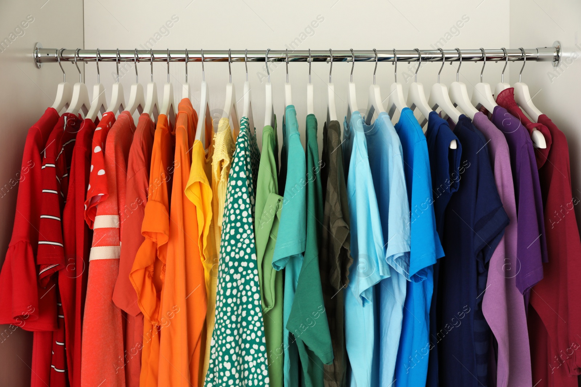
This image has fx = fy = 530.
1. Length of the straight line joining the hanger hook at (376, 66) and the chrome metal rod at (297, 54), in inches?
6.0
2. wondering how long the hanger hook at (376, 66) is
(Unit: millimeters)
66
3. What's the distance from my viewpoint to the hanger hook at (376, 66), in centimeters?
101.4
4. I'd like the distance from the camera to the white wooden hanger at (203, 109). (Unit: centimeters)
96.0
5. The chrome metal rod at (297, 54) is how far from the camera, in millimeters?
995
